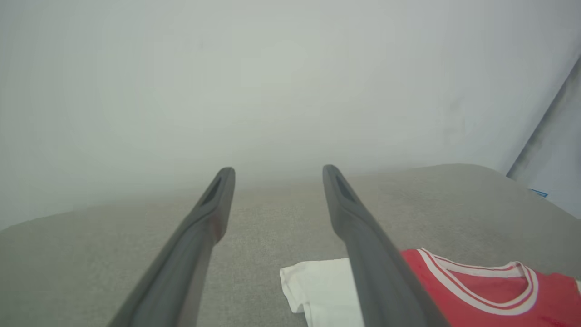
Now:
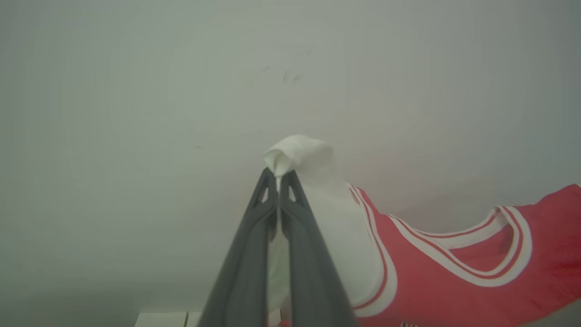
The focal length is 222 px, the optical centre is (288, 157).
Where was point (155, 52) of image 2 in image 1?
[101, 30]
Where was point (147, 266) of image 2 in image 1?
[127, 184]
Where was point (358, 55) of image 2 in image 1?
[229, 17]
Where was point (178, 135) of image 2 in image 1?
[128, 82]
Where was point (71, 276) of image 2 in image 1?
[71, 206]
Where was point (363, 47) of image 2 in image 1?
[230, 11]
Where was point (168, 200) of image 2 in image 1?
[131, 129]
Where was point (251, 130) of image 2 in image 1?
[174, 73]
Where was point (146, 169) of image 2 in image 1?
[112, 109]
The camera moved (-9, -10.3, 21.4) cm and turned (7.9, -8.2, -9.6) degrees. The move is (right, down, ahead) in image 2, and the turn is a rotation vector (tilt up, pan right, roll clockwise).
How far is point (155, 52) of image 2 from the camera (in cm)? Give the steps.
Match in image 1: (101, 30)
Lens distortion: too large to triangulate
Estimated depth ≈ 24.2 cm
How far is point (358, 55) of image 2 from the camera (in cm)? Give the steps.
Match in image 1: (229, 17)
Lens distortion: small
With the camera's turn undone = (229, 17) rotated by (-7.9, 8.2, 9.6) degrees = (284, 54)
Shift in x = 284 − 358 = -74 px
Pixels from centre = 284 − 288 = -4 px
Depth = (focal length × move right − pixels from centre × move ahead) ÷ shift = (222 × (-9) − (-4) × 21.4) ÷ (-74) = (-1998 − (-85.6)) ÷ (-74) = -1912.4 ÷ (-74) = 25.8 cm
